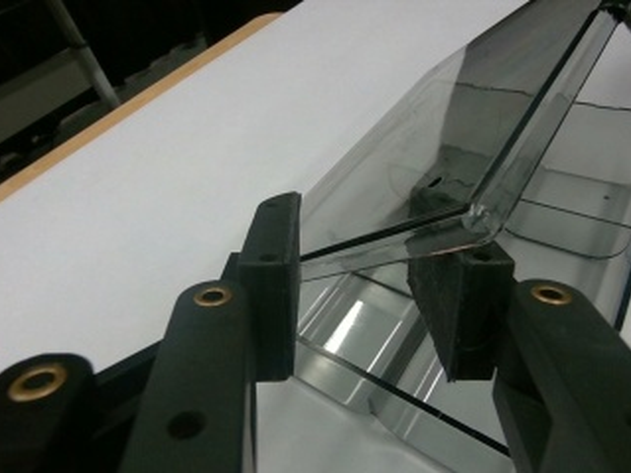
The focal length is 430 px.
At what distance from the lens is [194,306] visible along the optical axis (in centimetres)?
7.1

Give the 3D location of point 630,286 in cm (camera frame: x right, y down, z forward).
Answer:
(10.4, 1.7, 13.8)

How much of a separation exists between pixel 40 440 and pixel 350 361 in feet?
0.487

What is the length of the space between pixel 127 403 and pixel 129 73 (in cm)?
230.9

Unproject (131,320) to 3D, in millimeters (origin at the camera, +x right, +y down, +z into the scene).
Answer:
(-99, 45, 230)

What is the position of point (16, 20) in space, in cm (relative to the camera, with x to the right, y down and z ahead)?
(-96.0, -69.5, 138.3)

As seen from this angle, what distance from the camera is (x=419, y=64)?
384mm

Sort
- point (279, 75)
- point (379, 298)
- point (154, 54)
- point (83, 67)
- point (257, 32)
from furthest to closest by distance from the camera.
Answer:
point (154, 54) > point (83, 67) > point (257, 32) > point (279, 75) > point (379, 298)

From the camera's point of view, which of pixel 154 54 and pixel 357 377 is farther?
pixel 154 54

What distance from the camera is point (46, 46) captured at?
4.828ft

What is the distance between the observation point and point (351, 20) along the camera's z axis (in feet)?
1.629

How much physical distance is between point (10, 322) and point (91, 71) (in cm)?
159.7

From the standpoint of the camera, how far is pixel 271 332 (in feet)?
0.259

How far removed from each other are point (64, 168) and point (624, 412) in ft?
1.340

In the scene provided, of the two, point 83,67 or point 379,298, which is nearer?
point 379,298

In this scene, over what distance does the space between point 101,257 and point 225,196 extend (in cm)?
8.7

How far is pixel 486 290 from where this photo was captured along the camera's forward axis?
0.077 meters

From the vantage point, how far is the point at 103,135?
1.301 ft

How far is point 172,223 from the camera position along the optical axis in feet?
0.928

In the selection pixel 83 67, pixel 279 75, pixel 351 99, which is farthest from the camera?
pixel 83 67

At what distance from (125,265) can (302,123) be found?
0.174 m

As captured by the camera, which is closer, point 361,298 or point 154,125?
point 361,298

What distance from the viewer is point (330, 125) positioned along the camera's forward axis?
33.7 cm
